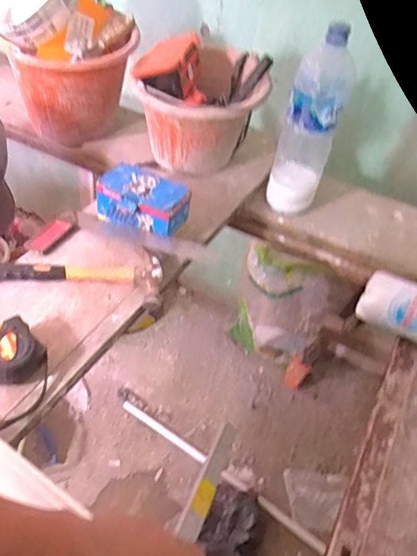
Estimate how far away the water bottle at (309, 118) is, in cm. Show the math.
Endpoints: (344, 23), (278, 213)
Actual size ~ 33.2 cm
Size in the image = sqrt((344 - 278)**2 + (213 - 23)**2) = 201 px
Focal length ~ 490 px
Distance from the camera = focal length * actual size / size in the image = 490 * 33.2 / 201 = 80.9 cm
